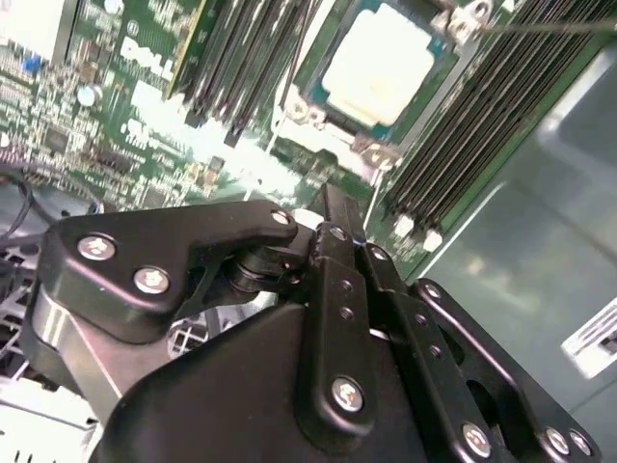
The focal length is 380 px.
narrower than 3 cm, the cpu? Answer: no
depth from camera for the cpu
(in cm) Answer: about 18.2 cm
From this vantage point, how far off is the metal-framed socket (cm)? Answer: about 20.4 cm
